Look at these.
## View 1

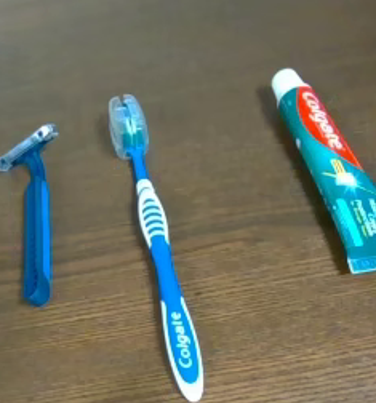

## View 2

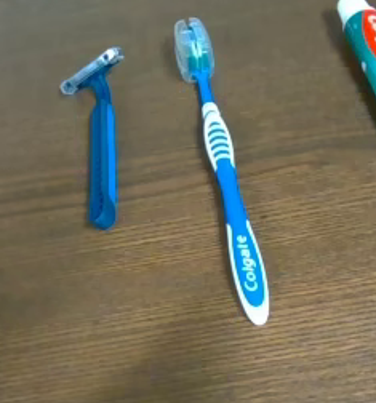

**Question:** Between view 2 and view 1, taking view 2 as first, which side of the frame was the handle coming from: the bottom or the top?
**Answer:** The top

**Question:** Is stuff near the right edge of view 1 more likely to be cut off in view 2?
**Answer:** Yes

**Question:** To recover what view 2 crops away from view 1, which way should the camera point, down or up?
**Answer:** Up

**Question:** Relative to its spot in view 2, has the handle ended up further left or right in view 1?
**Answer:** Left

